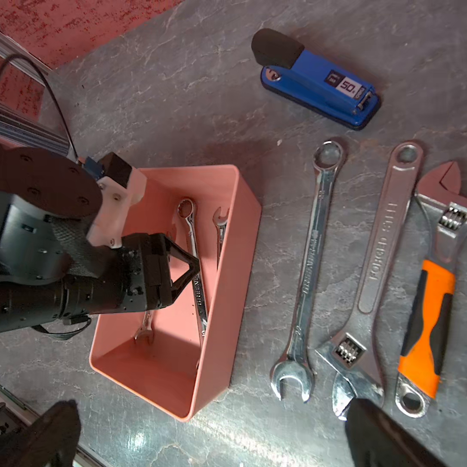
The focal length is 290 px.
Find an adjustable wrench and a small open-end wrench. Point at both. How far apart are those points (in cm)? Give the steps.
Adjustable wrench: pixel (349, 352), depth ≈ 27.1 cm
Small open-end wrench: pixel (292, 366), depth ≈ 29.7 cm
Gap in the image plane ≈ 5.1 cm
Depth gap = 29.7 − 27.1 = 2.6 cm
Total distance = √(gap in the image plane² + depth gap²) = √(5.1² + 2.6²) = 5.7 cm
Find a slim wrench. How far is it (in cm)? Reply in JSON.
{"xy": [185, 201], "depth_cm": 41.1}
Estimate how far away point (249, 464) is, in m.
0.308
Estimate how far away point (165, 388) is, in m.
0.322
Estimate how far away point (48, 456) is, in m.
0.081
